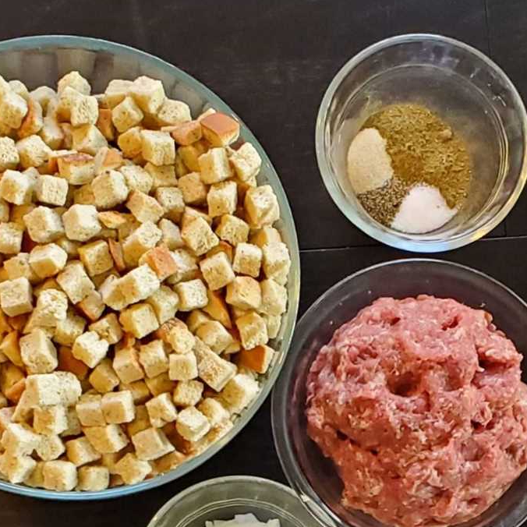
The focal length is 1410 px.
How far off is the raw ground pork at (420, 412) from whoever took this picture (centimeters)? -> 62.7
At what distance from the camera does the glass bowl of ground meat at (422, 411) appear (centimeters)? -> 62.7
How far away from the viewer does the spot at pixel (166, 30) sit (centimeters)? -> 70.1
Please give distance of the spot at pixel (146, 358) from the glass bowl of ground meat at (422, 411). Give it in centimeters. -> 12.5
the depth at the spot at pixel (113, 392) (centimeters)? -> 63.1
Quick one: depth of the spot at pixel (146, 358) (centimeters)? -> 62.6
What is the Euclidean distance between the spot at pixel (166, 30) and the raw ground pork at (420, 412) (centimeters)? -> 23.9
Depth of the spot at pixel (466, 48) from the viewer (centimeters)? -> 68.9
